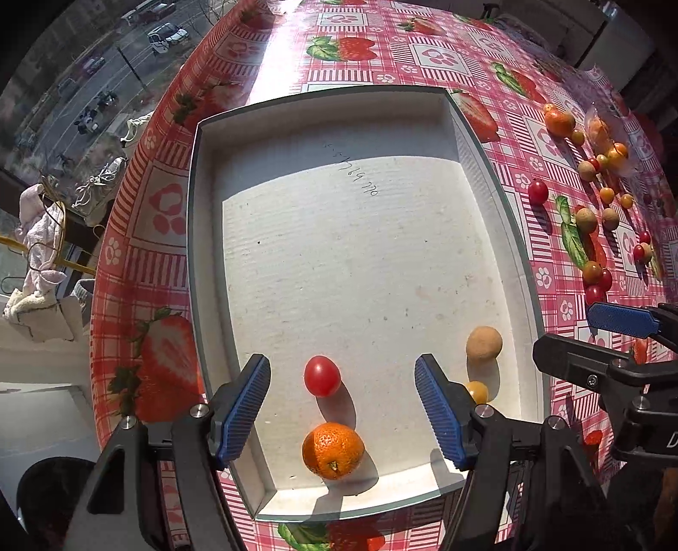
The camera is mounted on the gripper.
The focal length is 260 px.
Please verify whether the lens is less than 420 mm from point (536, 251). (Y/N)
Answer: Y
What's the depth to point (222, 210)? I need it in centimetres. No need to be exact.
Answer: 18 cm
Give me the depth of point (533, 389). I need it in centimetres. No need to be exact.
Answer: 14 cm
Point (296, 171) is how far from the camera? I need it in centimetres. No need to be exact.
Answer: 19 cm
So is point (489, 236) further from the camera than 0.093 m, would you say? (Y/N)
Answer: Y
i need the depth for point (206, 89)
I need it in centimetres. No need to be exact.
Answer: 20 cm
